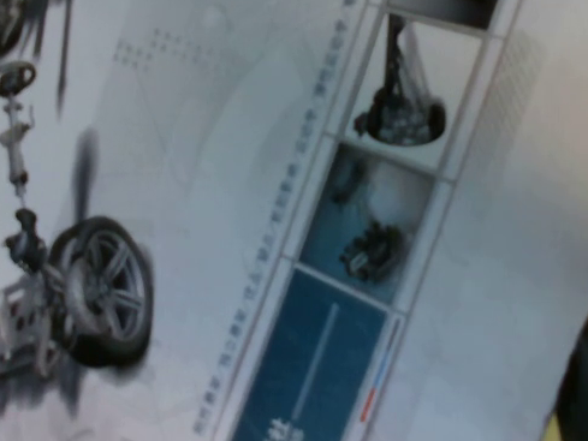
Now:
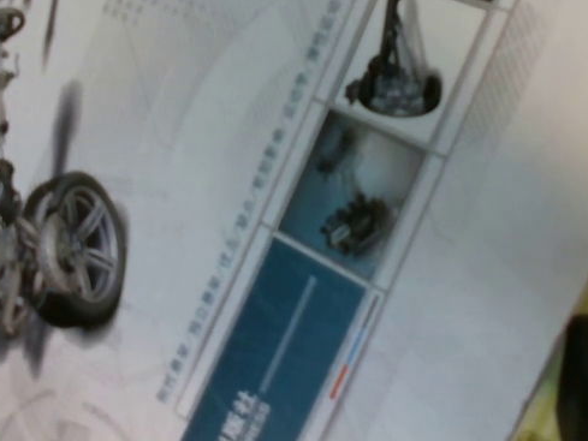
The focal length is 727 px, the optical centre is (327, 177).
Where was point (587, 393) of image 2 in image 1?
on the gripper
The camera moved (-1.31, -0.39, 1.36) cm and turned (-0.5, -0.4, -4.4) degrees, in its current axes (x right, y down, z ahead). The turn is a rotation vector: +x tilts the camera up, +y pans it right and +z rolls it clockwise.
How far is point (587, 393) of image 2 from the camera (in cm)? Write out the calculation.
Match in image 1: it moves with the camera, so can't triangulate
Estimated depth ≈ 10.2 cm
